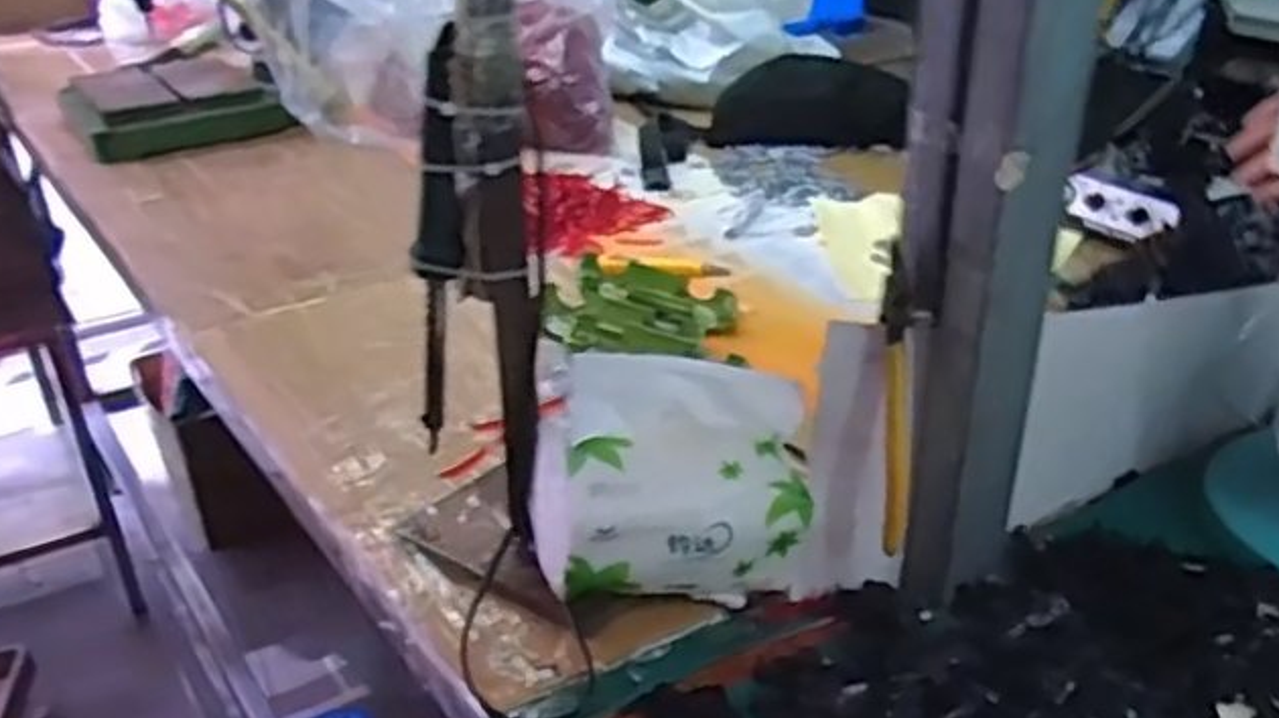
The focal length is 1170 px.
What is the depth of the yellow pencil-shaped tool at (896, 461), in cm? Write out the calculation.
Edge pixels: (899, 340), (894, 557)
Physical size across the view: about 10.9 cm
Size in pixels = sqrt((899 - 894)^2 + (557 - 340)^2) = 217 px
Depth = focal length * physical size / size in pixels = 1170 * 10.9 / 217 = 58.8 cm
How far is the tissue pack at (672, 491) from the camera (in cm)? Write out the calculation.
Edge pixels: (531, 502), (814, 502)
Physical size across the view: about 14.9 cm
Size in pixels = 814 - 531 = 283 px
Depth = focal length * physical size / size in pixels = 1170 * 14.9 / 283 = 61.6 cm
